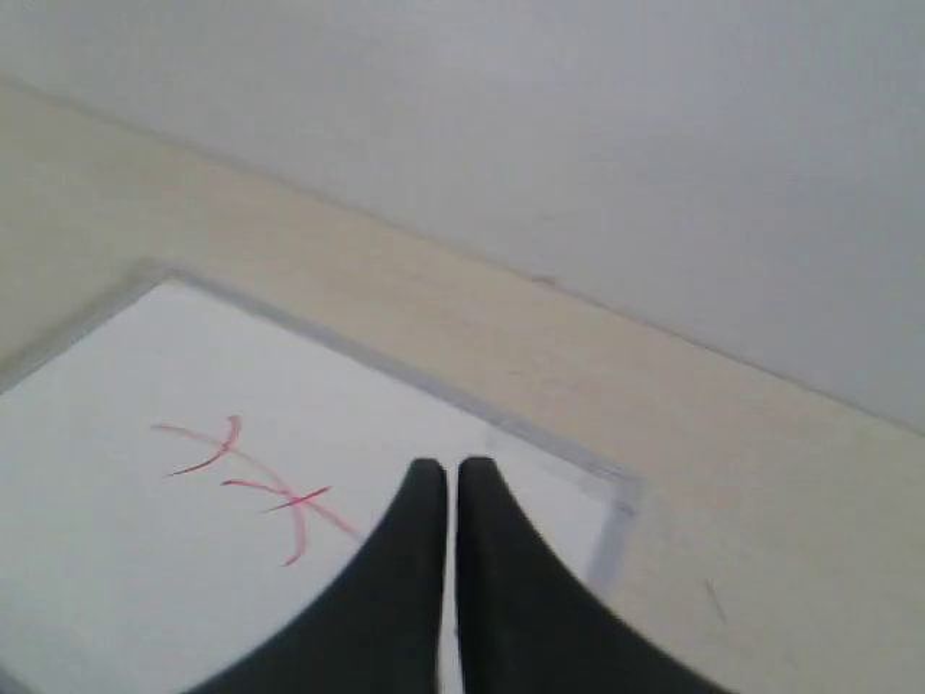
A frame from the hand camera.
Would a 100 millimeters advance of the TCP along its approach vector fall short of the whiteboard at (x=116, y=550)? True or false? True
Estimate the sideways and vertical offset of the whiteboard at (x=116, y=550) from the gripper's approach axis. Left by 7.5 inches and down by 7.5 inches
